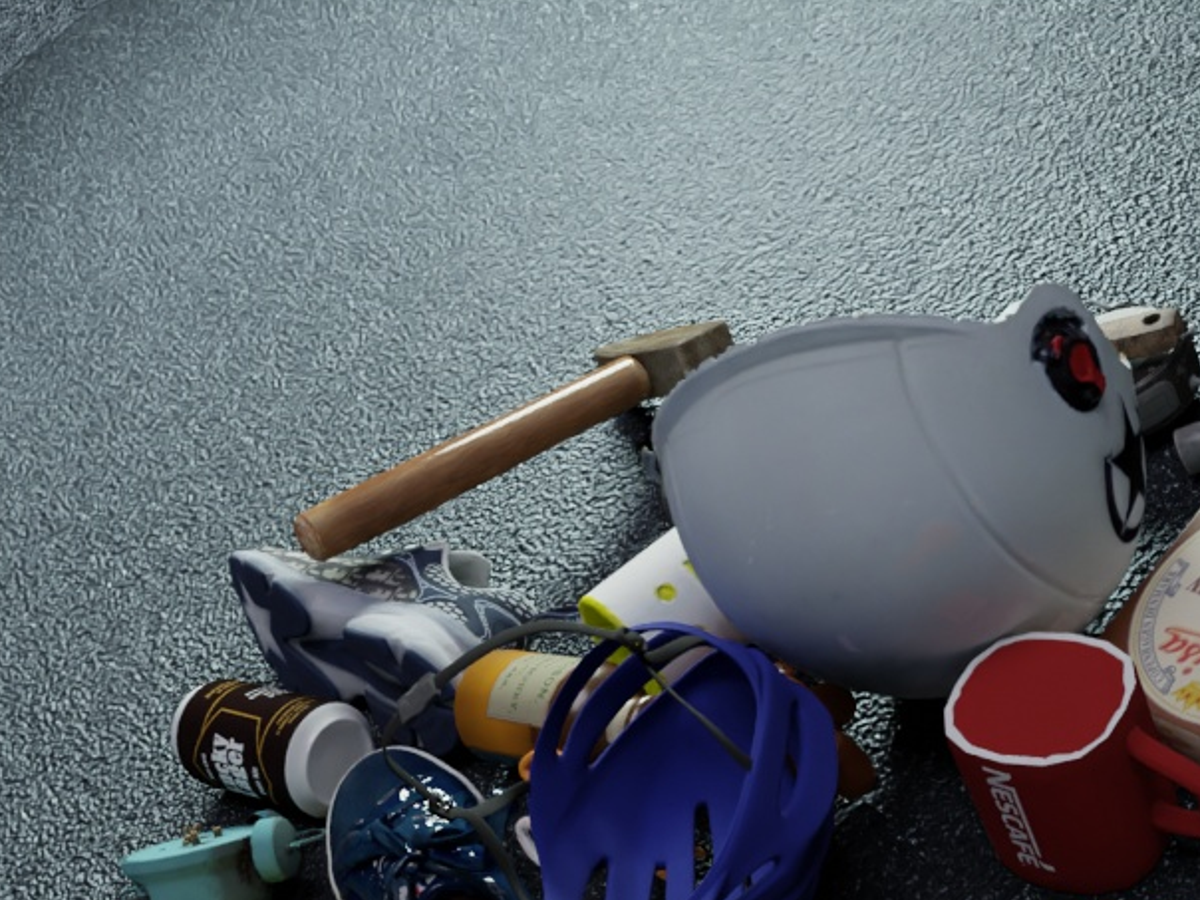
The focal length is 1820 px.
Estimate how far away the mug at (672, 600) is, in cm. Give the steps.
Opposite edges: (634, 555), (700, 660)
True span ≈ 7.2 cm
Apparent span = √((700 - 634)² + (660 - 555)²) = 124 px
Depth = focal length × true span / apparent span = 1820 × 7.2 / 124 = 105.7 cm
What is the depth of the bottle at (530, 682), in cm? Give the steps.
Opposite edges: (455, 682), (645, 702)
True span ≈ 10.8 cm
Apparent span = √((645 - 455)² + (702 - 682)²) = 191 px
Depth = focal length × true span / apparent span = 1820 × 10.8 / 191 = 102.9 cm
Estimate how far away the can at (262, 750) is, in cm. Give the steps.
Opposite edges: (179, 706), (374, 749)
True span ≈ 12.5 cm
Apparent span = √((374 - 179)² + (749 - 706)²) = 200 px
Depth = focal length × true span / apparent span = 1820 × 12.5 / 200 = 113.8 cm
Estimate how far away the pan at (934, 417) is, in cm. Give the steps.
Opposite edges: (665, 403), (1183, 420)
True span ≈ 31.3 cm
Apparent span = √((1183 - 665)² + (420 - 403)²) = 518 px
Depth = focal length × true span / apparent span = 1820 × 31.3 / 518 = 110.0 cm
